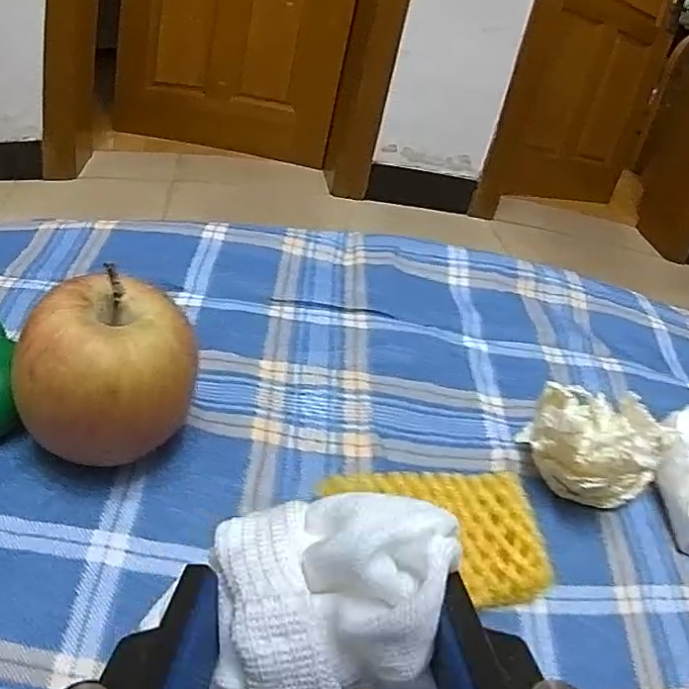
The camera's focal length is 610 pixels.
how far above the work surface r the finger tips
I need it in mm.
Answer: 61 millimetres
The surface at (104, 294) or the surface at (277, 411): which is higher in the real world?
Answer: the surface at (104, 294)
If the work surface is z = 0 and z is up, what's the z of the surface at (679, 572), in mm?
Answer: 0 millimetres
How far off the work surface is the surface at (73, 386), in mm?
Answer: 45 millimetres
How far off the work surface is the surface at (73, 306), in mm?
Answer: 57 millimetres
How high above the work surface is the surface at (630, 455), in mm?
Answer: 41 millimetres
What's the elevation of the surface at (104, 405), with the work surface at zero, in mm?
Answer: 39 millimetres
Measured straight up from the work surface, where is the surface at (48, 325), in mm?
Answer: 55 millimetres
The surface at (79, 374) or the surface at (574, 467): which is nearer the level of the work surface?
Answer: the surface at (574, 467)
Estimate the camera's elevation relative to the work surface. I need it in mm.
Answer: 175 millimetres
